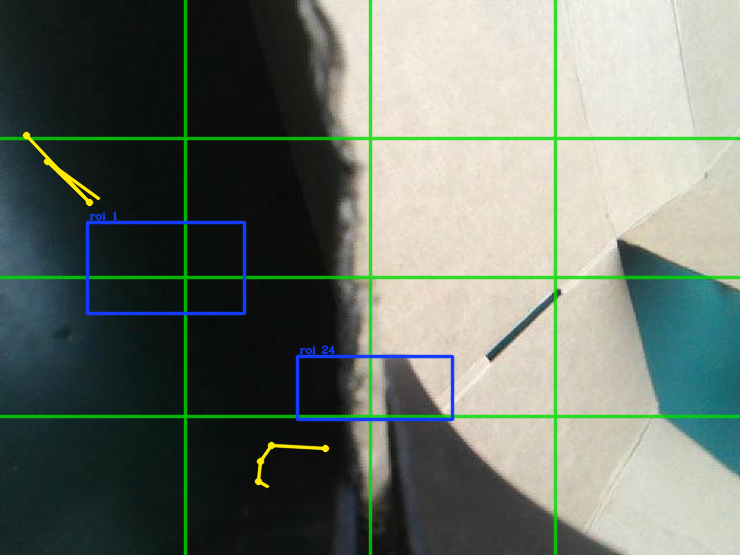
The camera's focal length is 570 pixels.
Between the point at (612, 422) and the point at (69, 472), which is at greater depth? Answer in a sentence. As for the point at (612, 422) and the point at (69, 472), the farther away is the point at (612, 422).
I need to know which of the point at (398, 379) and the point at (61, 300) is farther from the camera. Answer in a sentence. As for the point at (398, 379) and the point at (61, 300), the farther away is the point at (61, 300).
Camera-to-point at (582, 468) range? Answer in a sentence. Looking through the camera, the point at (582, 468) is about 27.8 cm away.
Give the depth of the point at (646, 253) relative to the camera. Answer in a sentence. The point at (646, 253) has a depth from the camera of 28.9 cm.
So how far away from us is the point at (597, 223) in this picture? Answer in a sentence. The distance between the lens and the point at (597, 223) is 28.5 cm.
